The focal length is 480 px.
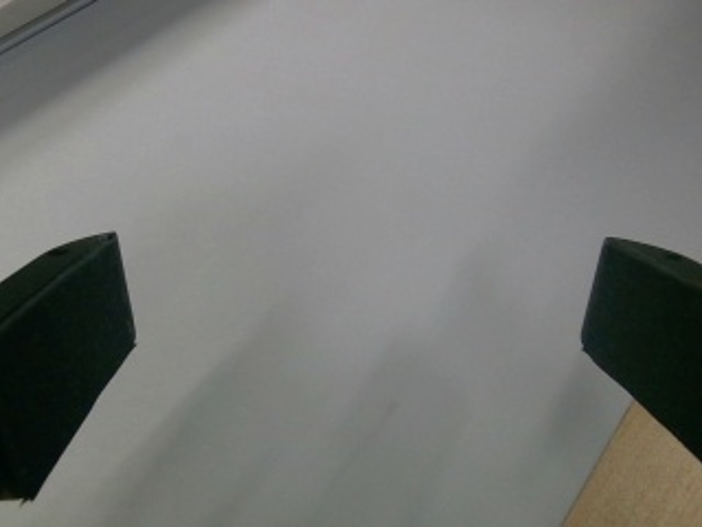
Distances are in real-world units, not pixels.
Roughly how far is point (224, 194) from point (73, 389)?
0.303 ft

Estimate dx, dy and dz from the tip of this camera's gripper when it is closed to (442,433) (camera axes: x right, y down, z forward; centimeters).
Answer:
(1.9, 4.0, 0.8)

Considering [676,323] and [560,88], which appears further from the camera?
[560,88]

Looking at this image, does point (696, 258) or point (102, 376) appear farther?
point (696, 258)

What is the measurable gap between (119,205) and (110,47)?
3.21 inches

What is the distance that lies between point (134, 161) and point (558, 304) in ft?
0.468

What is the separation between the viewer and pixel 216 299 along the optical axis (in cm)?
13.5

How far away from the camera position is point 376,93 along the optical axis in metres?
0.178

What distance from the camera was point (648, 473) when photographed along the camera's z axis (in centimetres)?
11.6

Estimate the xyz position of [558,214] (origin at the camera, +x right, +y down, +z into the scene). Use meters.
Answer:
(0.065, -0.016, 0.153)

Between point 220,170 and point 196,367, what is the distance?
68mm

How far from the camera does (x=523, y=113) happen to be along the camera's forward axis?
0.174m

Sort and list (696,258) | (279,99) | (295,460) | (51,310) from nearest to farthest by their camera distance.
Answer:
(51,310), (295,460), (696,258), (279,99)

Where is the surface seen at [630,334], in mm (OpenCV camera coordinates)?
(49, 13, 87)

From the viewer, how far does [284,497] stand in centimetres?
11.1

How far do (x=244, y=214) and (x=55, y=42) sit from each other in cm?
12.1

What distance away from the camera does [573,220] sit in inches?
6.00

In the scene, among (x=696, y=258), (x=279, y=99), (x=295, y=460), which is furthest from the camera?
(x=279, y=99)

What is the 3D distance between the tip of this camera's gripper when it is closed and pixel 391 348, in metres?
0.028

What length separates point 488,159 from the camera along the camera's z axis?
16.4 cm

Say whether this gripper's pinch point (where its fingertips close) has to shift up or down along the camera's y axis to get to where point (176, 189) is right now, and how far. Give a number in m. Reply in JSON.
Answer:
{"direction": "up", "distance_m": 0.026}

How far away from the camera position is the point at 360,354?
12.9cm

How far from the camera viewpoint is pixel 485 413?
4.81 inches

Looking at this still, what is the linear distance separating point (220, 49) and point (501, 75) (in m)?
0.110

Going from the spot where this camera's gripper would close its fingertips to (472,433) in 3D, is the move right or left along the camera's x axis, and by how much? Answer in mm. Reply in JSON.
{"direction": "right", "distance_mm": 26}

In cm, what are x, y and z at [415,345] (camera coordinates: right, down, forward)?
(1.7, 2.2, 13.1)
